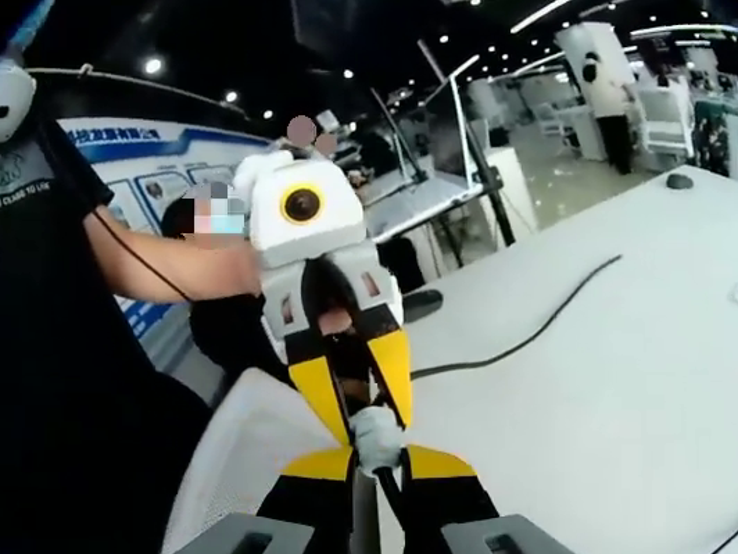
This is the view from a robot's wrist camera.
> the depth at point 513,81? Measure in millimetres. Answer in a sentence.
Relative to the camera, point 513,81 sits at a depth of 3758 mm.
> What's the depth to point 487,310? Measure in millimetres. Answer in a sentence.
In camera coordinates, point 487,310 has a depth of 460 mm.
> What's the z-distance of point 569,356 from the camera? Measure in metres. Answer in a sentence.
Point 569,356 appears at a camera distance of 0.297 m.
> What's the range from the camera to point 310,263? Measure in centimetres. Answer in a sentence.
The estimated depth of point 310,263 from the camera is 20.4 cm.
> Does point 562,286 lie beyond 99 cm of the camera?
no
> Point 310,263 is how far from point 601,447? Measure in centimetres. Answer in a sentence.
The real-world distance between point 601,447 and point 310,263 is approximately 31.7 cm.
